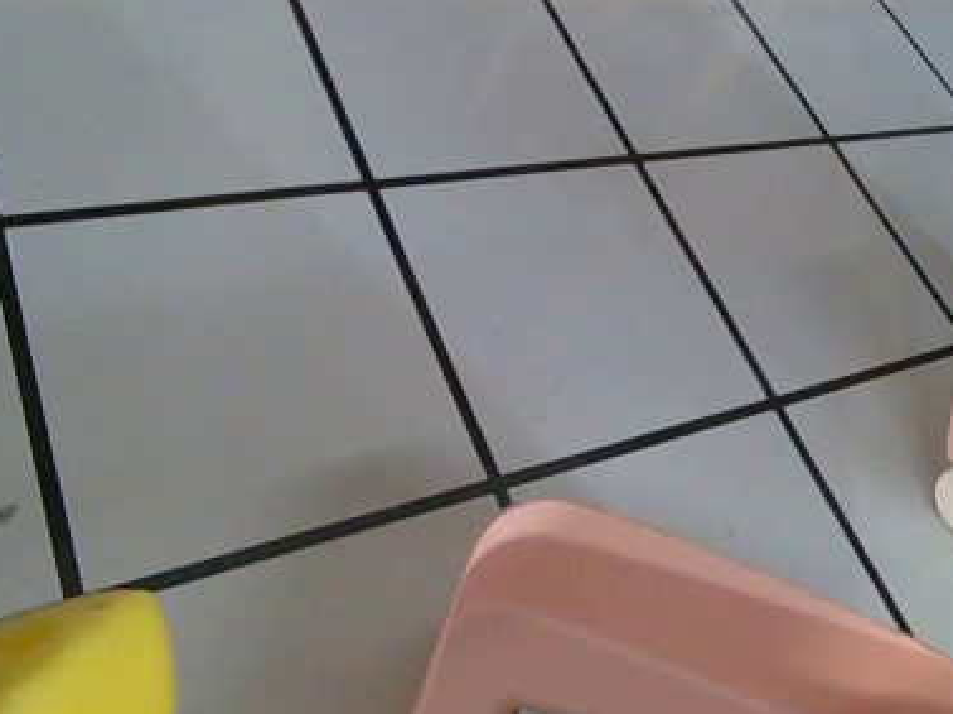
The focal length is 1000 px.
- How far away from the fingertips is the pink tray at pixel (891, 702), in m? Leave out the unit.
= 0.172
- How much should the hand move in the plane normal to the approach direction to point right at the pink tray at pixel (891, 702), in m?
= right by 0.071 and down by 0.122
